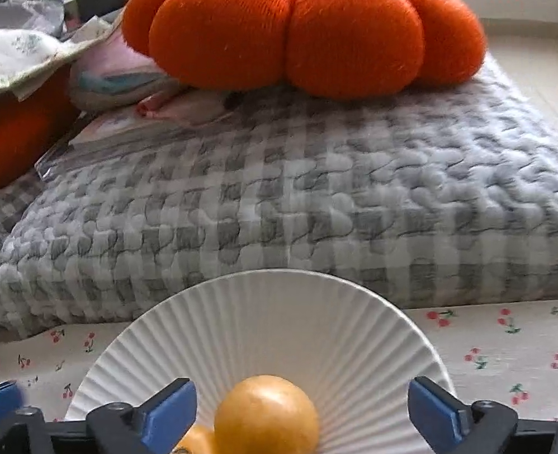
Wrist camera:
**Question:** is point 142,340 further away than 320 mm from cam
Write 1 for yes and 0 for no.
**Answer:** 0

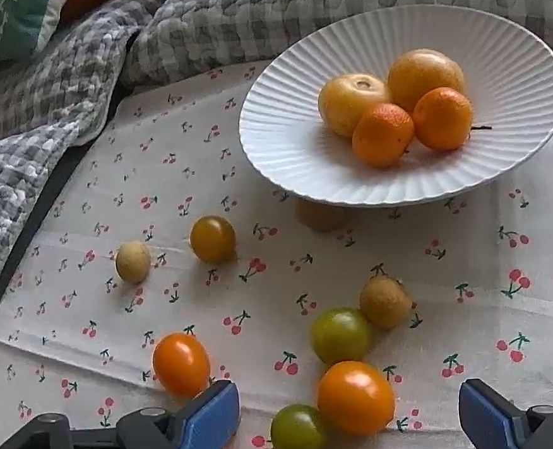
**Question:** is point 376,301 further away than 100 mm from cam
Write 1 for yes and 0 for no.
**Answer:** 1

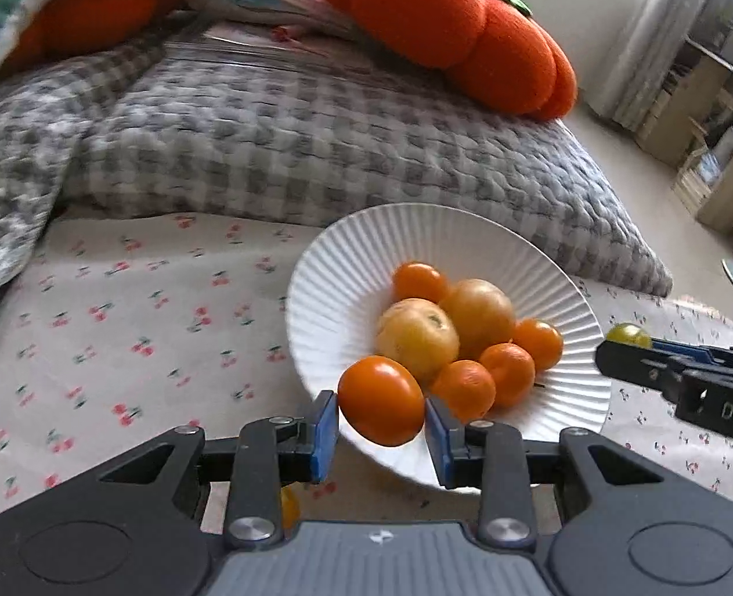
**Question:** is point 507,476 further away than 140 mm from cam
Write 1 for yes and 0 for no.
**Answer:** 0

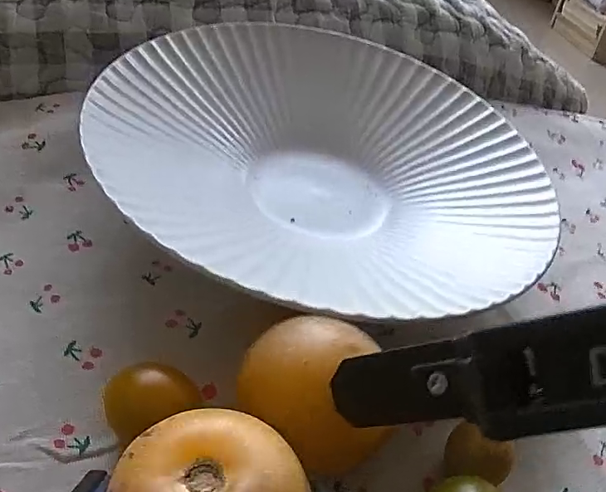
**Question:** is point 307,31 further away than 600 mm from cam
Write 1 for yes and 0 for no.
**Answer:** 0

